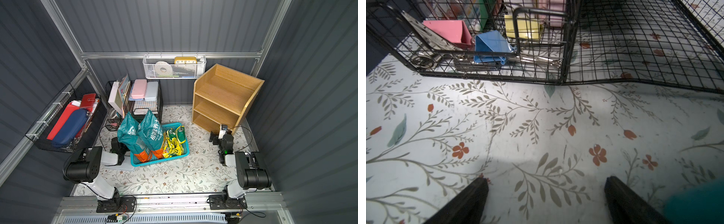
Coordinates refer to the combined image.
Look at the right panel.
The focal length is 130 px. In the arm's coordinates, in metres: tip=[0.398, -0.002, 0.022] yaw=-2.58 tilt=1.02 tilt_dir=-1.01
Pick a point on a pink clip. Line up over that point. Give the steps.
Pink clip: at (449, 31)
Spot straight below the gripper: (545, 183)
Gap right in the image: about -0.112 m
Gap up in the image: about 0.145 m
Image right, in the arm's axes = (cos(yaw), sin(yaw)) = (cos(-2.58), sin(-2.58)) = (-0.846, -0.533)
Image up, in the arm's axes = (-sin(yaw), cos(yaw)) = (0.533, -0.846)
Move = gap right * image right + gap up * image up = -0.112 * (-0.846, -0.533) + 0.145 * (0.533, -0.846) = (0.172, -0.063) m
Goal = tip + move = (0.398, -0.002) + (0.172, -0.063) = (0.570, -0.065) m
Length of the move = sqrt(0.172^2 + (-0.063)^2) = 0.183 m
Lined up before moving (within 0.02 m)? 0.183 >= 0.02, so no
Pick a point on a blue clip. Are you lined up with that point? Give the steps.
Blue clip: at (490, 46)
Spot straight below the gripper: (545, 183)
Gap right in the image: about -0.055 m
Gap up in the image: about 0.110 m
Image right, in the arm's axes = (cos(yaw), sin(yaw)) = (cos(-2.58), sin(-2.58)) = (-0.846, -0.533)
Image up, in the arm's axes = (-sin(yaw), cos(yaw)) = (0.533, -0.846)
Move = gap right * image right + gap up * image up = -0.055 * (-0.846, -0.533) + 0.110 * (0.533, -0.846) = (0.105, -0.064) m
Goal = tip + move = (0.398, -0.002) + (0.105, -0.064) = (0.503, -0.066) m
Length of the move = sqrt(0.105^2 + (-0.064)^2) = 0.123 m
Lined up (within 0.02 m)? 0.123 >= 0.02, so no
